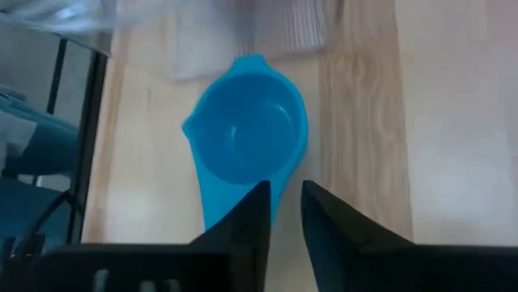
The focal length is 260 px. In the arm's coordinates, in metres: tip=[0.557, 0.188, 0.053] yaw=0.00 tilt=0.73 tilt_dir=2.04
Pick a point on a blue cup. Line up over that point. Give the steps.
Blue cup: at (245, 126)
Going straight down, the gripper lands at: (312, 200)
Offset right in the picture ≈ -0.035 m
Offset up in the picture ≈ 0.043 m
Picture right, in the arm's axes = (cos(yaw), sin(yaw)) = (cos(0.00), sin(0.00)) = (1.000, 0.000)
Picture up, in the arm's axes = (-sin(yaw), cos(yaw)) = (0.000, 1.000)
Move = offset right × picture right + offset up × picture up = -0.035 × (1.000, 0.000) + 0.043 × (0.000, 1.000) = (-0.035, 0.043) m
Target = tip + move = (0.557, 0.188) + (-0.035, 0.043) = (0.522, 0.231) m
Distance to move = √((-0.035)² + 0.043²) = 0.055 m
Lined up before the move (within 0.02 m)? 0.055 ≥ 0.02, so no
